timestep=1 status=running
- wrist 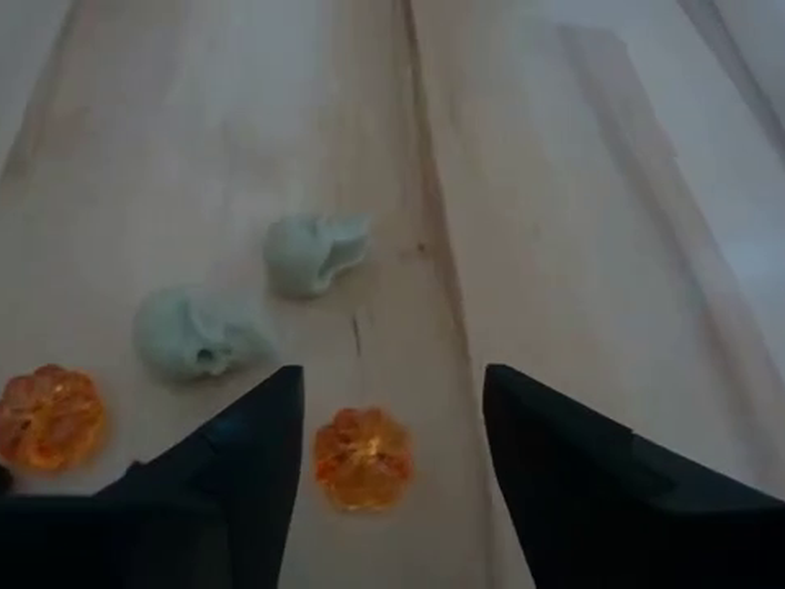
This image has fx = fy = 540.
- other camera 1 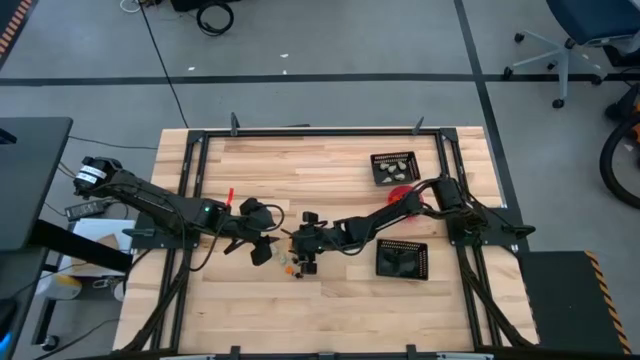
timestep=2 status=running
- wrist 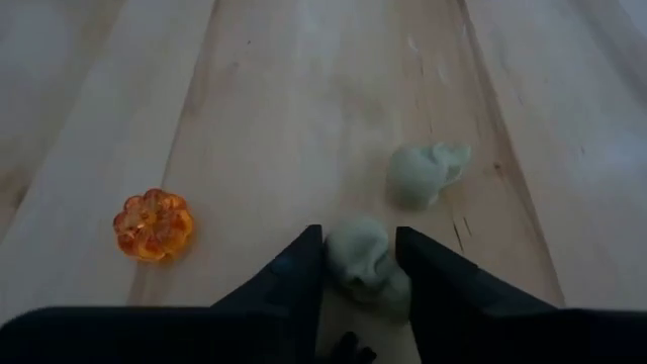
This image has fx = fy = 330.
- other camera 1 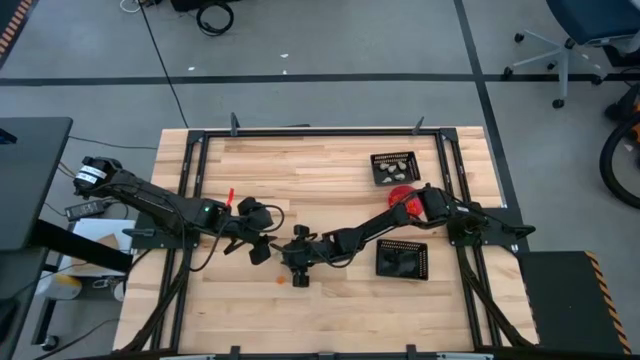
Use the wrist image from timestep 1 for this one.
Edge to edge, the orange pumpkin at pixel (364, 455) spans 0.022 m.
